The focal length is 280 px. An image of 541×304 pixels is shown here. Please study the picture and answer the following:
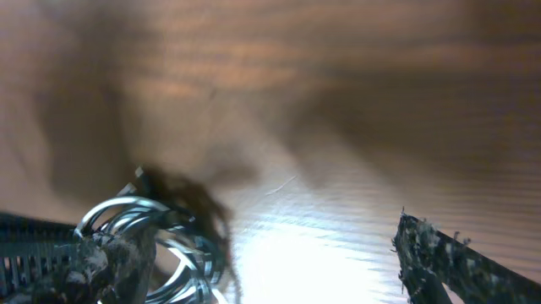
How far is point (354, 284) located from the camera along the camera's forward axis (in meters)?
0.155

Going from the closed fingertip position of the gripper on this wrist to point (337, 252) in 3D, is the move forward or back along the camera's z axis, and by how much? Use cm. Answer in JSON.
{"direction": "forward", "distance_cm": 6.3}

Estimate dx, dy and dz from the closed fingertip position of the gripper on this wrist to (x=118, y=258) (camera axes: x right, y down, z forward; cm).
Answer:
(-4.5, -0.2, -1.3)

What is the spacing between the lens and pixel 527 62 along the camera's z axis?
131 millimetres

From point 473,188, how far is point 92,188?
0.261 m

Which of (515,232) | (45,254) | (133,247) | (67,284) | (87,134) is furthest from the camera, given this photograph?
(87,134)

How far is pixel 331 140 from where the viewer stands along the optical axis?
160 mm

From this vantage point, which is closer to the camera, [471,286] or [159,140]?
[471,286]

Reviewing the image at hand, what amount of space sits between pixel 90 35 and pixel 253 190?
190 mm

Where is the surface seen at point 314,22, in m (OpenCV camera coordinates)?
(0.028, -0.078, 0.165)

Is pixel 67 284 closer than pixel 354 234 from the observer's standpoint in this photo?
Yes

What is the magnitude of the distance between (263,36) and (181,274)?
0.166 metres

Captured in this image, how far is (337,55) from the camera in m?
0.160

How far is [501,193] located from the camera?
13.3cm

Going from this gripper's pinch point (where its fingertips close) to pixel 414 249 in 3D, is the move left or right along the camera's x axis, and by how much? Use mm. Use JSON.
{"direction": "right", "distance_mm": 49}

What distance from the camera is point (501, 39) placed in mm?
135

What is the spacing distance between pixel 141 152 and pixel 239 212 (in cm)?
9.0

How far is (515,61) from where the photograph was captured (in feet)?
0.435

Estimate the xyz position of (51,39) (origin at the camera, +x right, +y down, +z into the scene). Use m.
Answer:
(-0.191, -0.099, 0.240)

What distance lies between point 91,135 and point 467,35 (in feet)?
0.867

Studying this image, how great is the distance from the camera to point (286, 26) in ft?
0.559

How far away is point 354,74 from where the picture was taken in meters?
0.157

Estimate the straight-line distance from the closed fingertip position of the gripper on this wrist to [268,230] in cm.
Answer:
7.9

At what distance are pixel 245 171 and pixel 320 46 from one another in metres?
0.090

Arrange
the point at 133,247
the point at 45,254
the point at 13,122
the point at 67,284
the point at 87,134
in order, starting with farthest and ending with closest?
the point at 13,122 → the point at 87,134 → the point at 45,254 → the point at 133,247 → the point at 67,284

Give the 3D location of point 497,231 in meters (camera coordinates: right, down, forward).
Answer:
(0.113, 0.040, 0.134)

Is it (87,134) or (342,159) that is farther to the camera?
(87,134)
